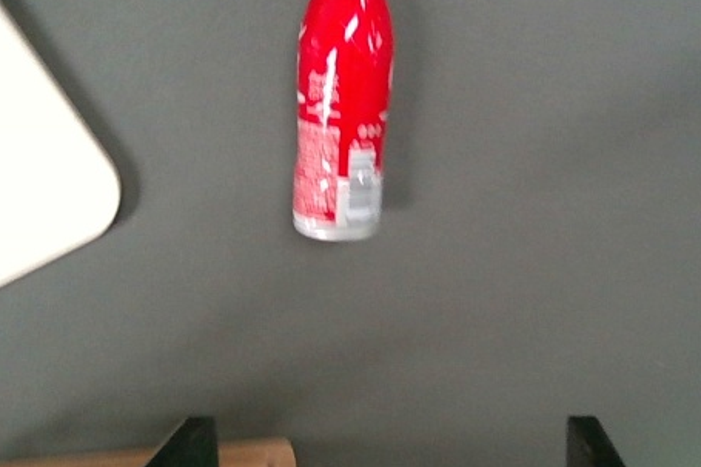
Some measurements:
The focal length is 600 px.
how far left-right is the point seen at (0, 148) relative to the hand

23.7 cm left

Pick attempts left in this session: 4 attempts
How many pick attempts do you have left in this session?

I have 4 attempts left in this session.

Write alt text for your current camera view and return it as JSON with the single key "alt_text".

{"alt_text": "A red bottle on a grey surface, with a white rounded-corner object at left and dark gripper tips along the bottom edge."}

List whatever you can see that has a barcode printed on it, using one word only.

Bottle

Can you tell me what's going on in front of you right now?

I'm looking down at a plain grey surface with a red bottle near the top, its upper end cut off by the frame. A flat white object with a rounded corner comes in from the left, and part of something tan and wooden-looking shows at the bottom left. The dark tips of my gripper are at the bottom edge, with nothing held between them.

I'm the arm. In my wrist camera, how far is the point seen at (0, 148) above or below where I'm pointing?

7.3 cm up

